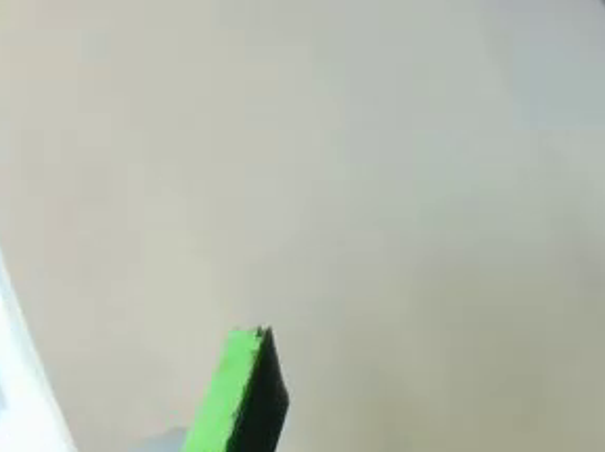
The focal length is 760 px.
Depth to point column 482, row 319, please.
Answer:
about 297 millimeters
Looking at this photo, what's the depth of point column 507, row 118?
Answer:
about 291 millimeters
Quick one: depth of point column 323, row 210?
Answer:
about 310 millimeters
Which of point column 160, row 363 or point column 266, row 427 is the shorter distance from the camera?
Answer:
point column 266, row 427
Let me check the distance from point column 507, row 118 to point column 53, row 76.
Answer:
about 204 millimeters
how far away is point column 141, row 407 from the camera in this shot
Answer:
about 332 millimeters
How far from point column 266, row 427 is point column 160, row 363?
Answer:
about 200 millimeters
